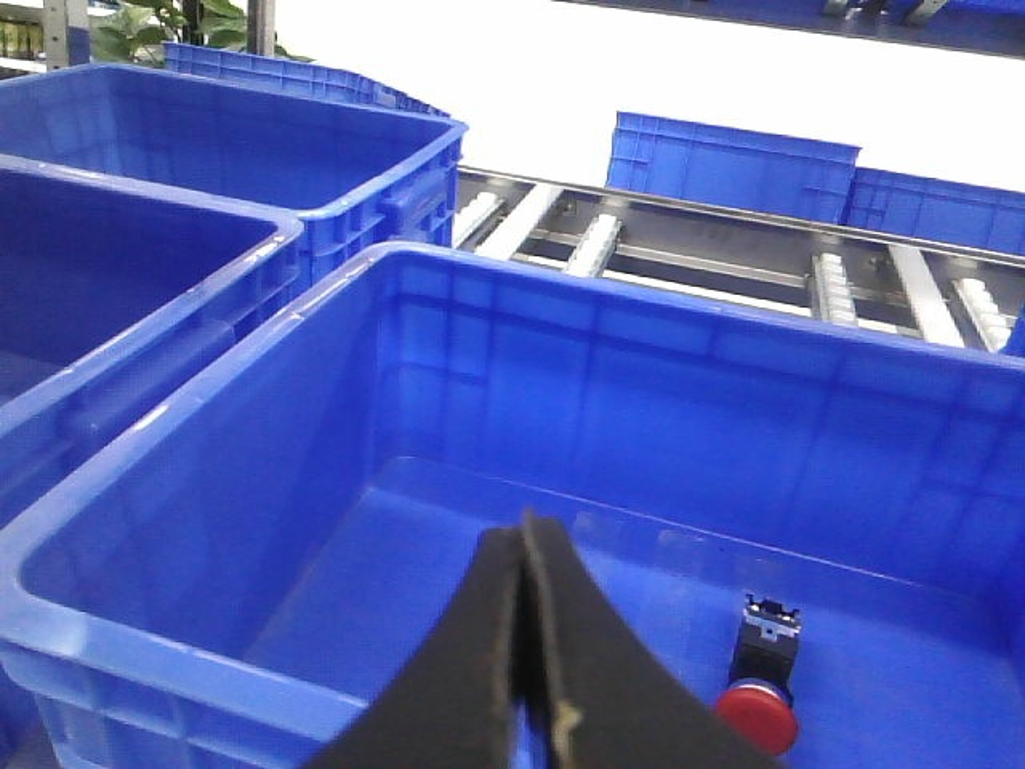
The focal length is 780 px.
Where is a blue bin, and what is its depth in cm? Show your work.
Pixel: (670, 159)
Opposite edges: (611, 148), (849, 185)
Size in the image = √((849 − 611)² + (185 − 148)²) = 241 px
Actual size ≈ 32.1 cm
Depth = focal length × actual size / size in the image = 780 × 32.1 / 241 = 103.9 cm
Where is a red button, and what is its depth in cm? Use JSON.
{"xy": [748, 708], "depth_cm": 35.8}
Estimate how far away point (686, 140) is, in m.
1.088
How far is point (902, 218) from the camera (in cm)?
116.3
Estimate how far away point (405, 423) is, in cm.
51.7
